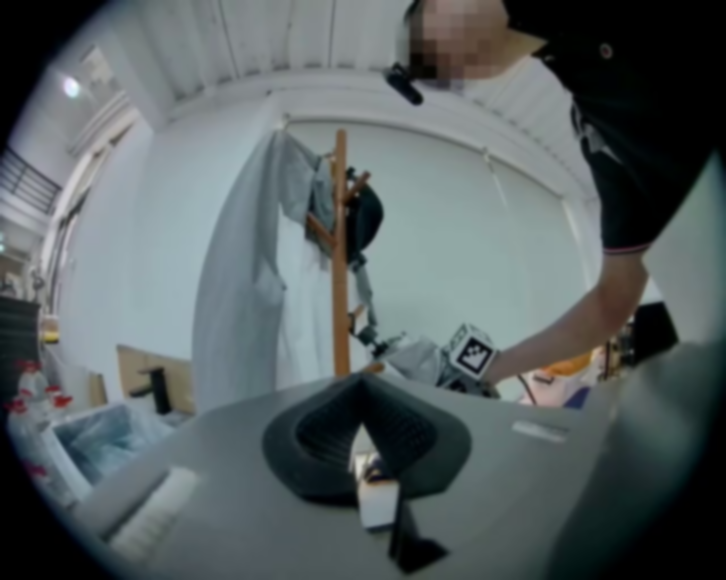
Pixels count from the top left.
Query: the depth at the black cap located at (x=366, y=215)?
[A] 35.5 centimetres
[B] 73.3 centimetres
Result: [A] 35.5 centimetres
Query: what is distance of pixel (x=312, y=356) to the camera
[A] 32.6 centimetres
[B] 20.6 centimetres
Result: [A] 32.6 centimetres
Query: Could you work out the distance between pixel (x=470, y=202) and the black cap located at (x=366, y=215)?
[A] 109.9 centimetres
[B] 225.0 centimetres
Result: [A] 109.9 centimetres
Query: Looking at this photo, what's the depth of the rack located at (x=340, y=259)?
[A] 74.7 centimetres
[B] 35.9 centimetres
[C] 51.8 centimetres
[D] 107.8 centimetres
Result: [B] 35.9 centimetres
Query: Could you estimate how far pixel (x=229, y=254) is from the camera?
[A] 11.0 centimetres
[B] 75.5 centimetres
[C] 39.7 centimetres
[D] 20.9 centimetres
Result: [A] 11.0 centimetres
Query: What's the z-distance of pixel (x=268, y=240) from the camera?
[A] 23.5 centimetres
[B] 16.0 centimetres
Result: [B] 16.0 centimetres
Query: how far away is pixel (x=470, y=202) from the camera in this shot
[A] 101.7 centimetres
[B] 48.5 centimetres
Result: [A] 101.7 centimetres
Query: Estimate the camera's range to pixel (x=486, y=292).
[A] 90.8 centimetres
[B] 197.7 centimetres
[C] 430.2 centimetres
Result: [A] 90.8 centimetres
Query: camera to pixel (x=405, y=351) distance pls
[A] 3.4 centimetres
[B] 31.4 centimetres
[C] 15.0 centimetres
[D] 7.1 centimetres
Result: [B] 31.4 centimetres
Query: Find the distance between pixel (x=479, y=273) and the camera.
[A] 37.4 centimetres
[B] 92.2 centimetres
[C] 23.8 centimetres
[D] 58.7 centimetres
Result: [B] 92.2 centimetres
